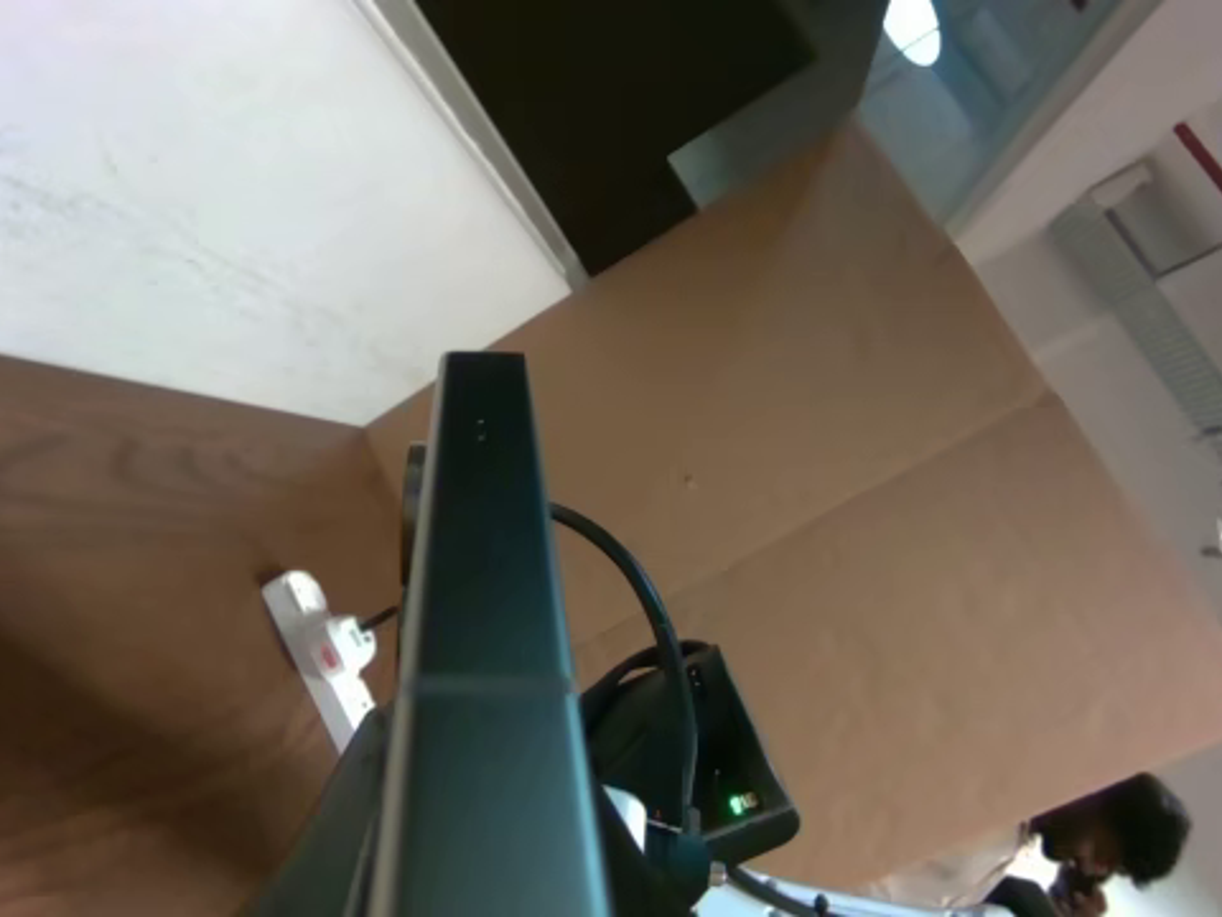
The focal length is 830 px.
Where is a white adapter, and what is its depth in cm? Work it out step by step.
Pixel: (327, 640)
Opposite edges: (299, 668), (369, 632)
Span in the image = √((369 - 299)² + (668 - 632)²) = 79 px
True span ≈ 7.1 cm
Depth = focal length × true span / span in the image = 830 × 7.1 / 79 = 74.6 cm
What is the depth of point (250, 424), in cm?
91.6
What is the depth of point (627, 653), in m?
1.09
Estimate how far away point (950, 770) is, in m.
0.96
